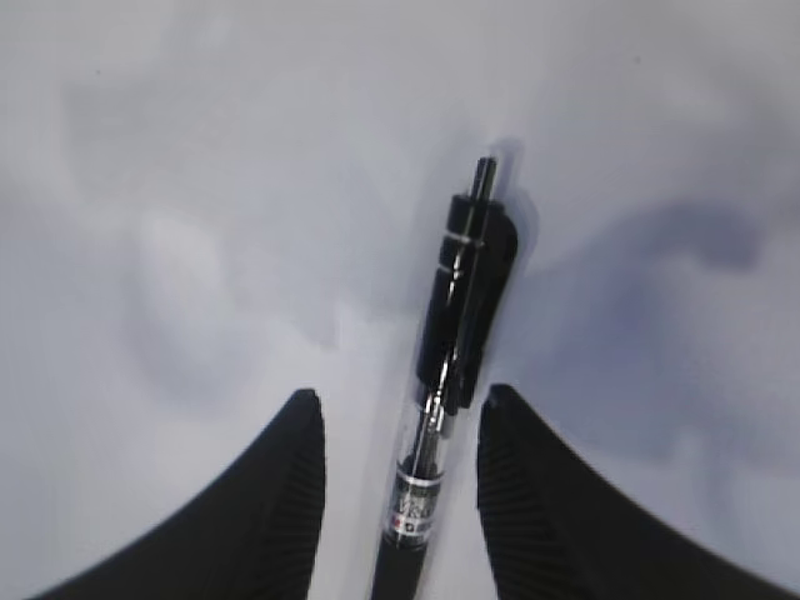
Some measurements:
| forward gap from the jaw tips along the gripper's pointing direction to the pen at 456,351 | 1.7 cm |
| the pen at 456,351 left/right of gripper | right |
